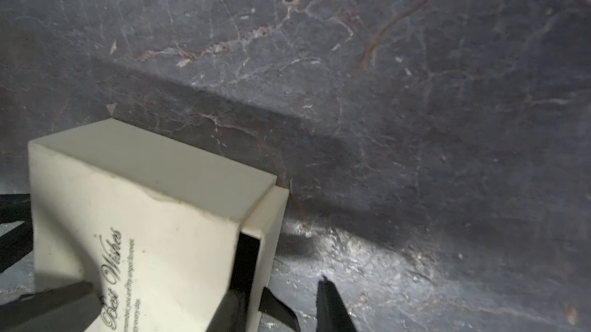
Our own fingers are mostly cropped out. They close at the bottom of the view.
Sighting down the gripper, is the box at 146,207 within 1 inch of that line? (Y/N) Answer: N.
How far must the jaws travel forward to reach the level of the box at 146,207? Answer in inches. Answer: 0.6 inches.
